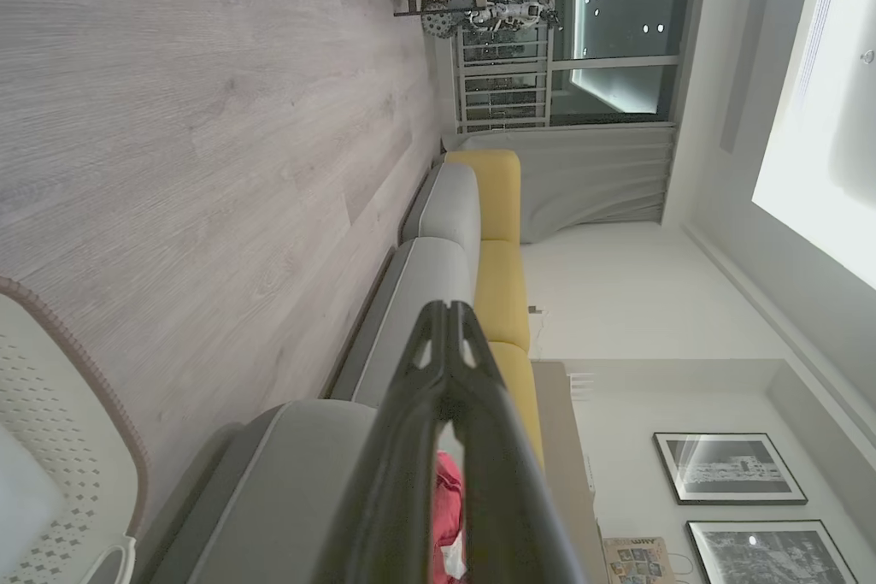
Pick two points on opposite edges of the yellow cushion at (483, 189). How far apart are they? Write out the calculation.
Actual size ≈ 66.9 cm
Endpoints: (483, 150), (483, 238)
Apparent size = 238 - 150 = 88 px
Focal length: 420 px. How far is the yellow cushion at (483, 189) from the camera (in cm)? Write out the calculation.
Depth = focal length × actual size / apparent size = 420 × 66.9 / 88 = 319.3 cm
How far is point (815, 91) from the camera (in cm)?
268.8
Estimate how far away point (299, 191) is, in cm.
107.8
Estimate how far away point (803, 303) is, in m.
2.711
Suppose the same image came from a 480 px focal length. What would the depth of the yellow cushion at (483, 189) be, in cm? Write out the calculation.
Depth = focal length × actual size / apparent size = 480 × 66.9 / 88 = 364.9 cm
